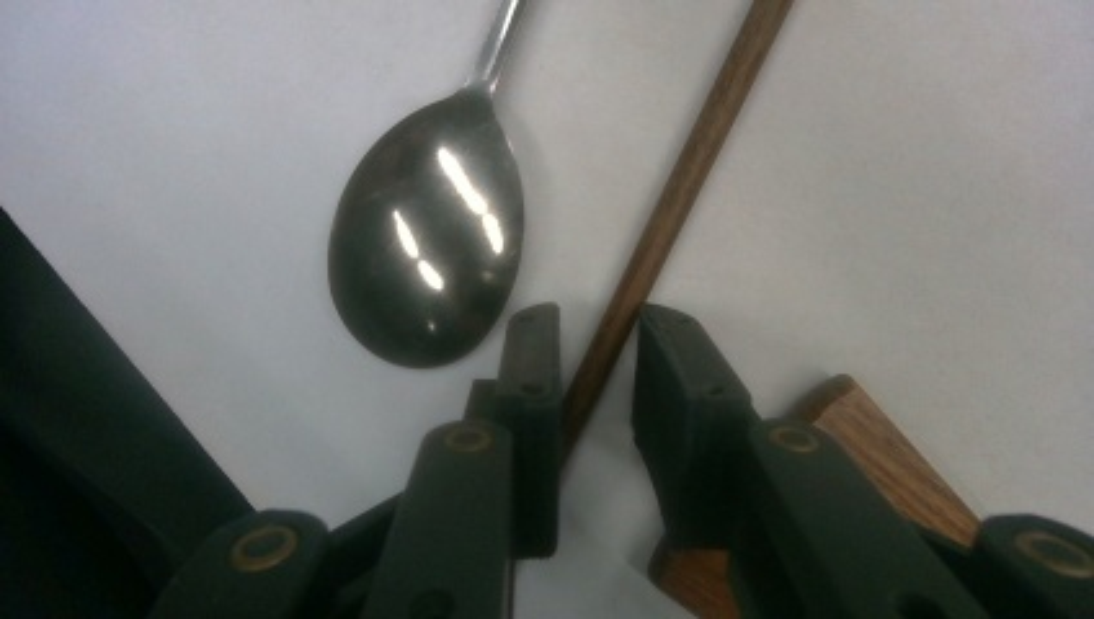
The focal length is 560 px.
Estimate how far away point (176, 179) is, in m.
0.115
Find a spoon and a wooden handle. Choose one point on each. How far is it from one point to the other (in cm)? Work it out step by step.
Spoon: at (427, 233), depth ~ 10.6 cm
Wooden handle: at (612, 336), depth ~ 11.0 cm
Offset in the image plane ~ 4.1 cm
Depth offset = 11.0 - 10.6 = 0.4 cm
Total distance = sqrt(offset in the image plane**2 + depth offset**2) = sqrt(4.1**2 + 0.4**2) = 4.1 cm
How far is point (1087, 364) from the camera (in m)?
0.108
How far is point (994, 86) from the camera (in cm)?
10.7
